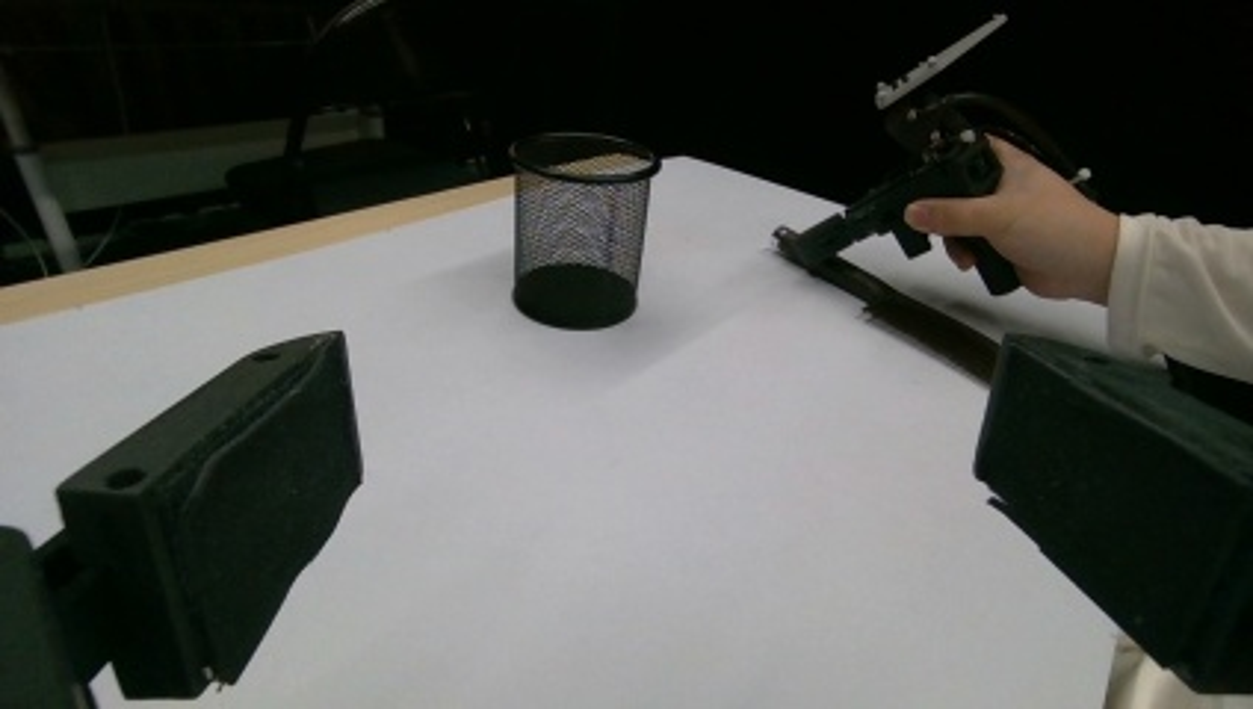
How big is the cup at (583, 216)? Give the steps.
Actual size ≈ 12.7 cm
Endpoints: (583, 134), (583, 329)
Apparent size = 329 − 134 = 195 px
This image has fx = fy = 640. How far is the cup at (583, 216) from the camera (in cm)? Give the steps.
Distance from the camera = focal length × actual size / apparent size = 640 × 12.7 / 195 = 41.7 cm
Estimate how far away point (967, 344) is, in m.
0.431
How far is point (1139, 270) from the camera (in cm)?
38.0
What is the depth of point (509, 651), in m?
0.219
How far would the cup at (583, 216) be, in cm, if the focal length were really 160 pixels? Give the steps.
Distance from the camera = focal length × actual size / apparent size = 160 × 12.7 / 195 = 10.4 cm
